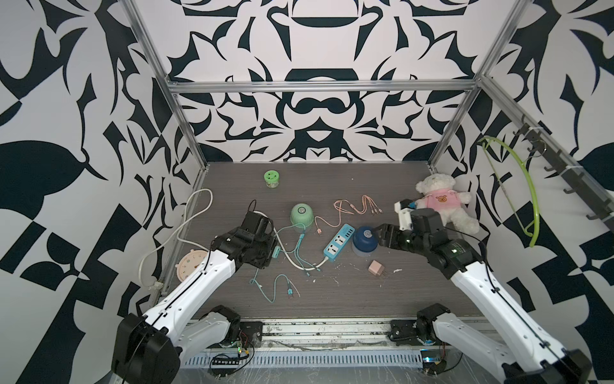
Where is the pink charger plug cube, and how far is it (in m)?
(376, 268), 0.865 m
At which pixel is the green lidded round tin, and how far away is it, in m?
(271, 178), 1.099 m
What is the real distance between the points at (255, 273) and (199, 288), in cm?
41.4
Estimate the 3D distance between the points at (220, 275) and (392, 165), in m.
1.011
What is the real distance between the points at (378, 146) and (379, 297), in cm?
69.5
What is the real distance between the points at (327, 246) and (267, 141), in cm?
57.2
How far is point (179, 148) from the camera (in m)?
1.049
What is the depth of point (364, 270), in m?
0.881
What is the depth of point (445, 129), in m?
1.119
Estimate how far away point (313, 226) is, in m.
0.992
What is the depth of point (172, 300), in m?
0.440
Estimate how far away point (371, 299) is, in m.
0.825
